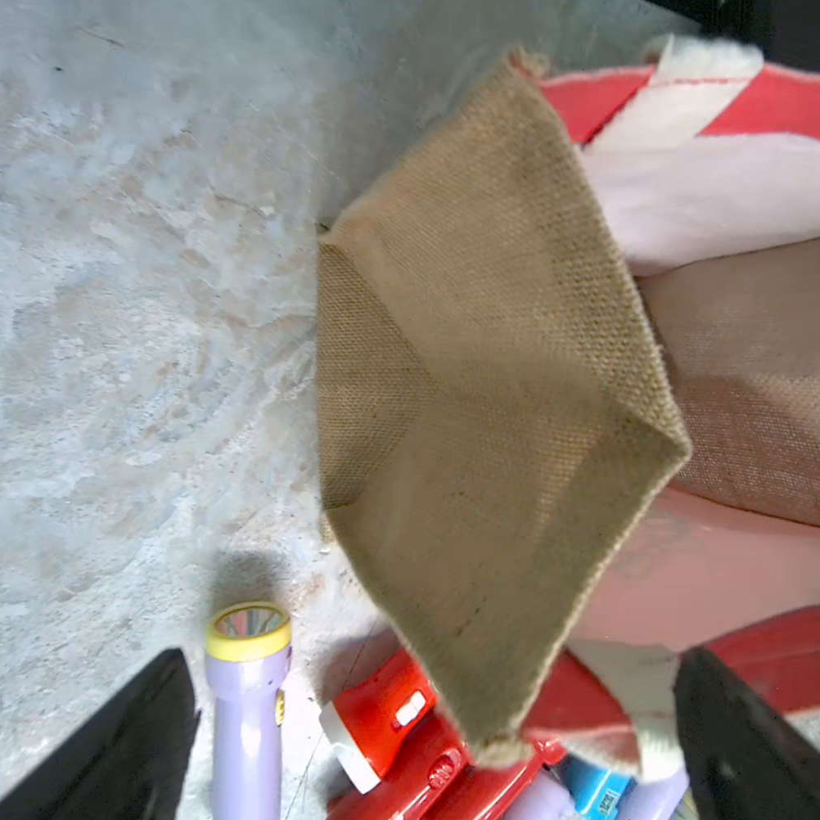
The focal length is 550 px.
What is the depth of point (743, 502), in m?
0.31
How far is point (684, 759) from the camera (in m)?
0.09
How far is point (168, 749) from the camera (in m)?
0.09
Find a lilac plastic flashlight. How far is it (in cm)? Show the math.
Location: (248, 630)
Edge pixels: (215, 718), (282, 720)
Apparent size = √((282 − 215)² + (720 − 718)²) = 67 px
Actual size ≈ 3.5 cm
Distance from the camera = focal length × actual size ÷ apparent size = 550 × 3.5 ÷ 67 = 28.7 cm
